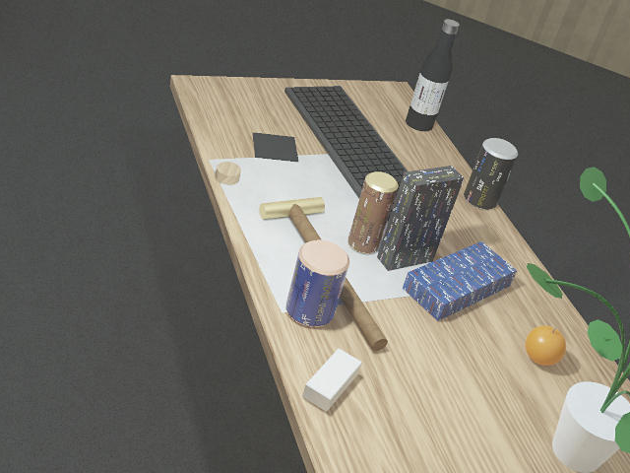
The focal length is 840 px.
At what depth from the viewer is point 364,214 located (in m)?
1.330

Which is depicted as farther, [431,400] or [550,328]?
[550,328]

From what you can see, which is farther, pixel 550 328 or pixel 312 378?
pixel 550 328

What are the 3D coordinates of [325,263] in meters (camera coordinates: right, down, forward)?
(0.014, 0.038, 1.165)

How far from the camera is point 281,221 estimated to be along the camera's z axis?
4.597ft

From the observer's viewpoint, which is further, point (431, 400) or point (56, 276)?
point (56, 276)

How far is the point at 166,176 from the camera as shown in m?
2.543

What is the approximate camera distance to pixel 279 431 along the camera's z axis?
1.886m

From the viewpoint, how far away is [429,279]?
1.303 m

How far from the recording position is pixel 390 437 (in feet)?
3.581

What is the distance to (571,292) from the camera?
2.504 meters

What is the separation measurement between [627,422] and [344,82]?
1101 mm

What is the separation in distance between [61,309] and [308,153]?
0.826 m

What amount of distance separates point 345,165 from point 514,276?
381 mm

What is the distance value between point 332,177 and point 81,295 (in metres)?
0.866

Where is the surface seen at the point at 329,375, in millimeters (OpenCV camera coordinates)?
(19, 186, 1117)

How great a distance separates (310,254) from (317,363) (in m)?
0.151

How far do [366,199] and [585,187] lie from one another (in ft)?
1.290

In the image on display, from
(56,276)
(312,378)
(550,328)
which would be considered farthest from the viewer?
(56,276)

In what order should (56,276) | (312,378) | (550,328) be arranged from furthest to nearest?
(56,276), (550,328), (312,378)

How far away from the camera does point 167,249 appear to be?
228.7cm

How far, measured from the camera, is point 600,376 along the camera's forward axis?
1262mm

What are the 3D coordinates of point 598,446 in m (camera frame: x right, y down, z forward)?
(0.361, 0.268, 1.058)
